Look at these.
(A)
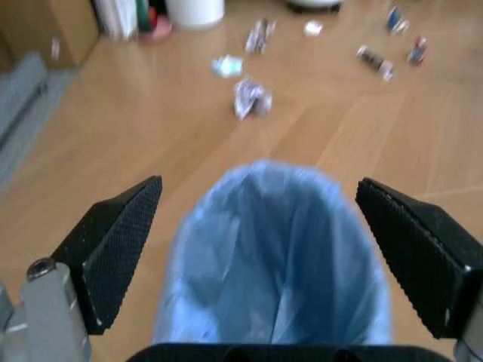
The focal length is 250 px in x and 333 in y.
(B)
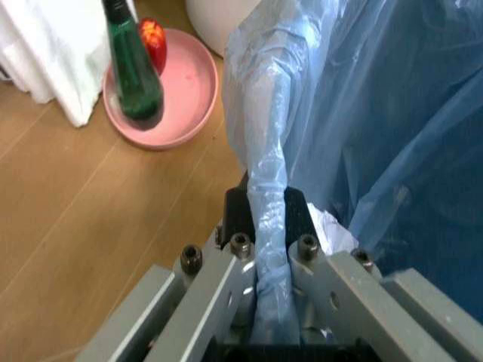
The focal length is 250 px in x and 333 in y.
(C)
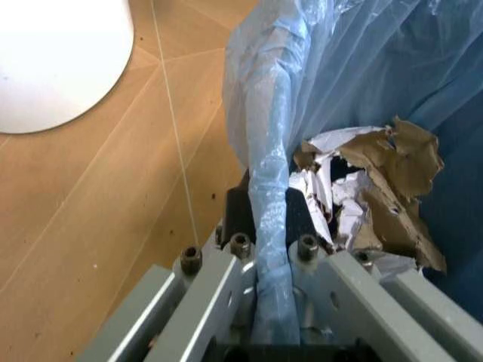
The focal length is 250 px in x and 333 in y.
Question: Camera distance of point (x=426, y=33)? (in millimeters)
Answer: approx. 163 mm

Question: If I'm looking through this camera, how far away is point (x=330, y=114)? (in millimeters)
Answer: approx. 195 mm

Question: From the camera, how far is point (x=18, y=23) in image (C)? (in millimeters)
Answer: approx. 306 mm

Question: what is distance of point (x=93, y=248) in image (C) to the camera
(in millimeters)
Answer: approx. 379 mm

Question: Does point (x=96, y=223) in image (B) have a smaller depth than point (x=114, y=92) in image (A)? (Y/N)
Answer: Y

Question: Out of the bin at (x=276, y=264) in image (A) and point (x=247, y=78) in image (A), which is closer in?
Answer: the bin at (x=276, y=264) in image (A)

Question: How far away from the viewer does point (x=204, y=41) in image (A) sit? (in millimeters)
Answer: approx. 1309 mm

